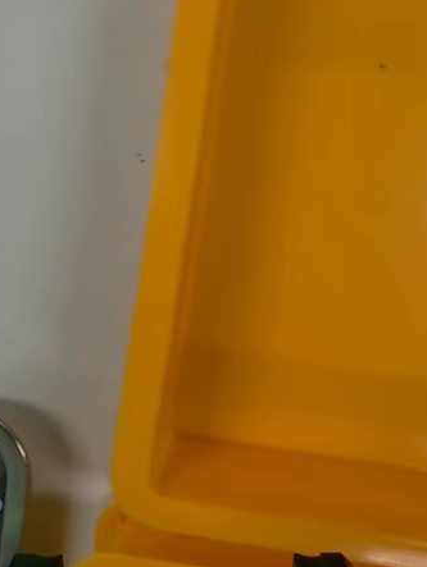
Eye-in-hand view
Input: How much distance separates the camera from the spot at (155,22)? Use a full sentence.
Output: In this image, the depth of the spot at (155,22) is roughly 25.7 centimeters.
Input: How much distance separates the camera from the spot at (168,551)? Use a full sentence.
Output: In this image, the depth of the spot at (168,551) is roughly 21.2 centimeters.
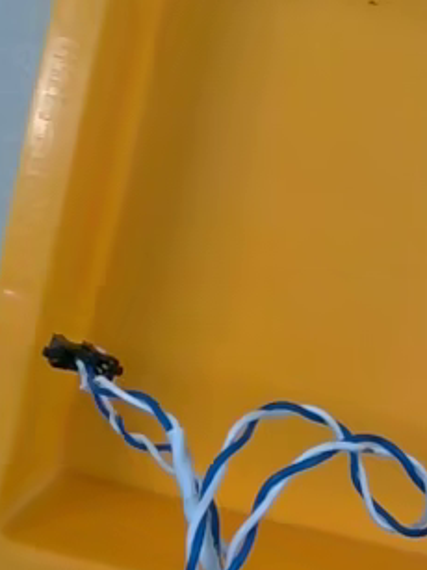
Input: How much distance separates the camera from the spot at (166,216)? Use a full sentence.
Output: In this image, the depth of the spot at (166,216) is roughly 28.4 centimeters.
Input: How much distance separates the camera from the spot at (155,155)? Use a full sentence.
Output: In this image, the depth of the spot at (155,155) is roughly 28.3 centimeters.
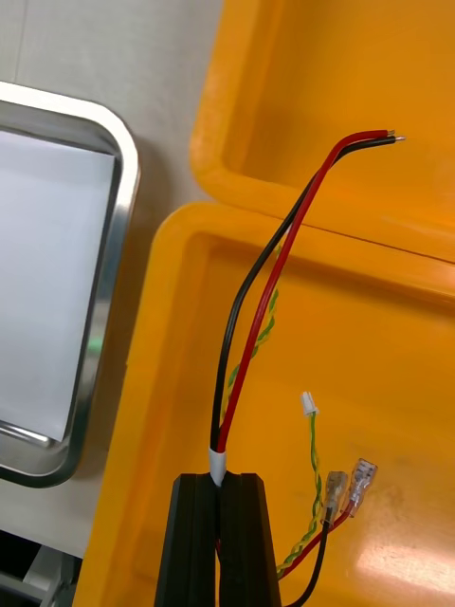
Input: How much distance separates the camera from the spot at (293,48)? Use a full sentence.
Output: In this image, the depth of the spot at (293,48) is roughly 22.7 centimeters.
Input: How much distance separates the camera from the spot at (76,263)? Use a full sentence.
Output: In this image, the depth of the spot at (76,263) is roughly 26.1 centimeters.
